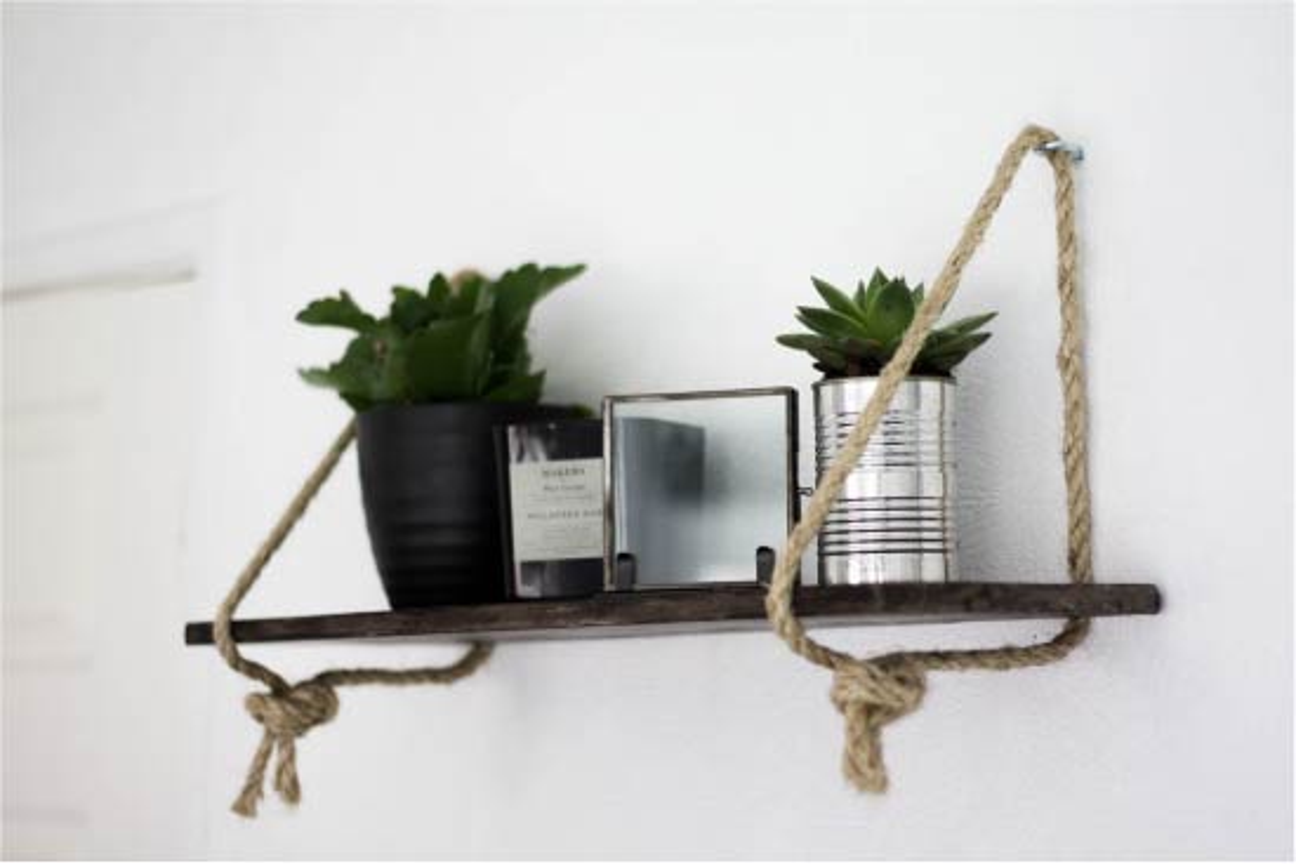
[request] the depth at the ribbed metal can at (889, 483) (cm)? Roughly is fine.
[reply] 137 cm.
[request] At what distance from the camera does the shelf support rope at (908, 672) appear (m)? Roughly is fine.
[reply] 1.33 m or so.
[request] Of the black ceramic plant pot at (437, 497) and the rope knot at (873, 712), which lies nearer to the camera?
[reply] The rope knot, it seems.
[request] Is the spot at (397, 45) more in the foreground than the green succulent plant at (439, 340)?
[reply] No.
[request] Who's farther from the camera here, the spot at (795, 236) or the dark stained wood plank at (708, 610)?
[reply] The spot at (795, 236) sits farther back.
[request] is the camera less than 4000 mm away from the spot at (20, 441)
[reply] Yes.
